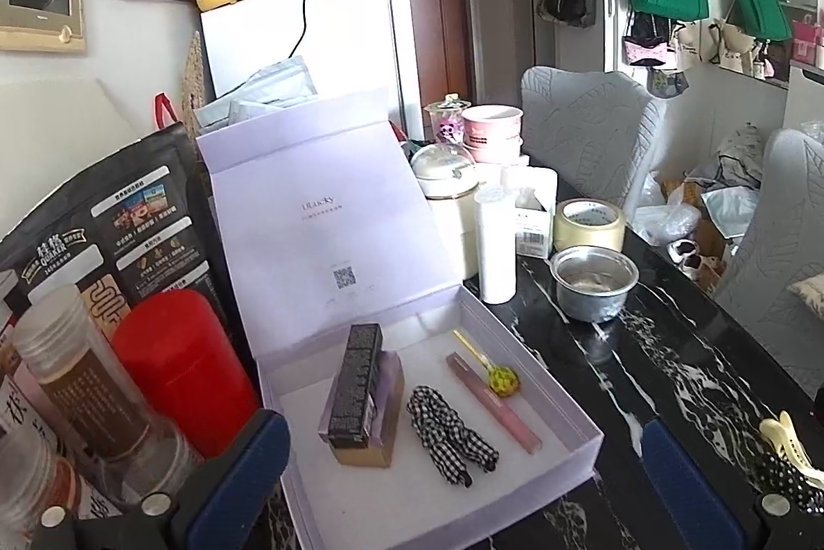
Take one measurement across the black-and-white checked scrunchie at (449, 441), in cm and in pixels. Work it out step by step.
Actual size ≈ 3.8 cm
Edge pixels: (429, 454), (462, 421)
Size in pixels = √((462 - 429)² + (454 - 421)²) = 47 px
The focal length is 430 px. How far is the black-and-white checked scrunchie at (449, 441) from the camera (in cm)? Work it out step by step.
Distance = focal length × actual size / size in pixels = 430 × 3.8 / 47 = 34.8 cm
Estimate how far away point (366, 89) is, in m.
0.428
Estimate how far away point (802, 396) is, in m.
0.332
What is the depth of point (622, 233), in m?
0.552
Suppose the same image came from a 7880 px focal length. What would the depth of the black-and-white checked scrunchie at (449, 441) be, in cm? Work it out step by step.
Distance = focal length × actual size / size in pixels = 7880 × 3.8 / 47 = 637.1 cm
